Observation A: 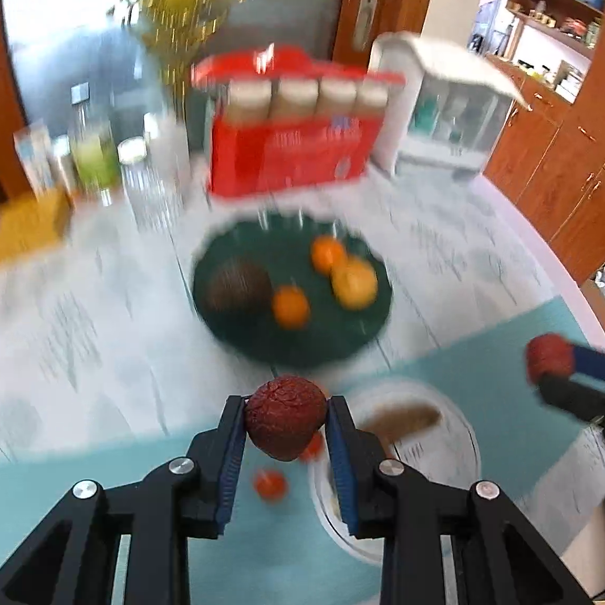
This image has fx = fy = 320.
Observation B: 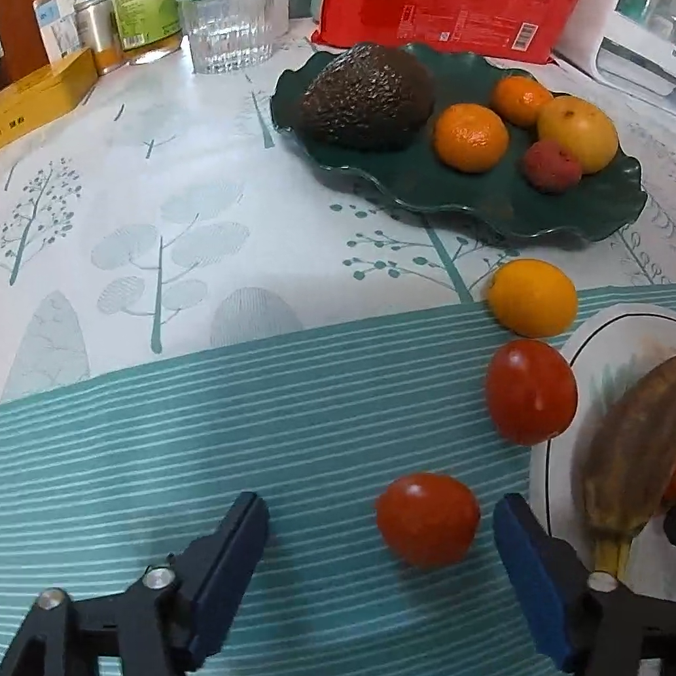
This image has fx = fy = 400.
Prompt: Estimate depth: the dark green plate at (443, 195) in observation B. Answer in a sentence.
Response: I'd estimate 17.3 centimeters.

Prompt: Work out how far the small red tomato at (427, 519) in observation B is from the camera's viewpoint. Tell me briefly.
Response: 10.5 centimeters from the camera.

